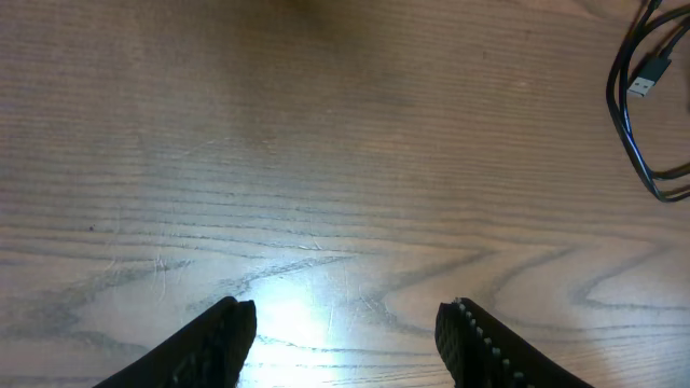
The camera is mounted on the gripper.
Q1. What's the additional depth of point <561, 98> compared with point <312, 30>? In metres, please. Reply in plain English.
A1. 0.053m, approximately.

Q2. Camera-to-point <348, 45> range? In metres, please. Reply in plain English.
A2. 0.219m or so.

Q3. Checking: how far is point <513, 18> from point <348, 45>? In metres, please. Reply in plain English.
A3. They're about 0.122m apart.

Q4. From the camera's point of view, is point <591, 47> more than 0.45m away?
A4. Nope

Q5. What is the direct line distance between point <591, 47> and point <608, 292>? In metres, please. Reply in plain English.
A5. approx 0.214m

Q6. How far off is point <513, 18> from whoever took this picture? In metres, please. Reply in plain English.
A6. Roughly 0.243m.

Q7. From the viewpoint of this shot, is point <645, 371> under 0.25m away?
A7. Nope

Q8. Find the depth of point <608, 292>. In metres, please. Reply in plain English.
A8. Its depth is about 0.315m.

